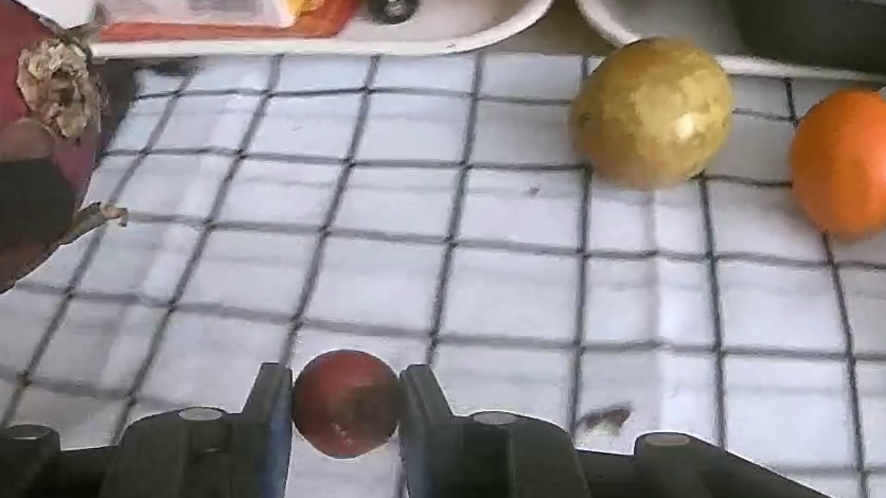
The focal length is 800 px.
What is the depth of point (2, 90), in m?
0.15
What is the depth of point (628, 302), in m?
0.25
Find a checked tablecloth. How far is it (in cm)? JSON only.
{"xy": [462, 261], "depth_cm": 27.1}
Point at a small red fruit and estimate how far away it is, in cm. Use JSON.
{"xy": [348, 401], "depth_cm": 12.5}
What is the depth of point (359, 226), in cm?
29.1
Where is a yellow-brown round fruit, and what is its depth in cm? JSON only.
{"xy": [653, 112], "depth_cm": 25.0}
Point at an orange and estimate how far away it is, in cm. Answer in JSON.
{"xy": [856, 160], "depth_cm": 22.3}
